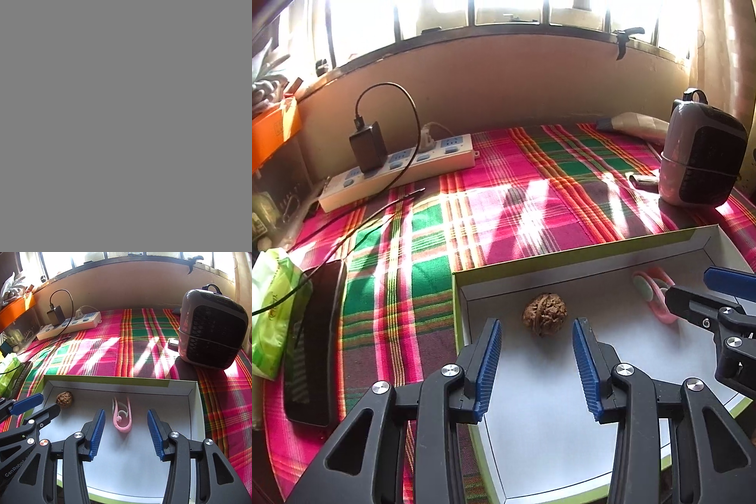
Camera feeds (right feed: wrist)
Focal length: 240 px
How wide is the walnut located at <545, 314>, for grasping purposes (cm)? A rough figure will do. 3
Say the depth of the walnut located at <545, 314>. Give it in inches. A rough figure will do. 6
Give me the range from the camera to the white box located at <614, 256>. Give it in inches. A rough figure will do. 7
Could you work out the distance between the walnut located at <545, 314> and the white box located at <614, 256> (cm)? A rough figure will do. 7
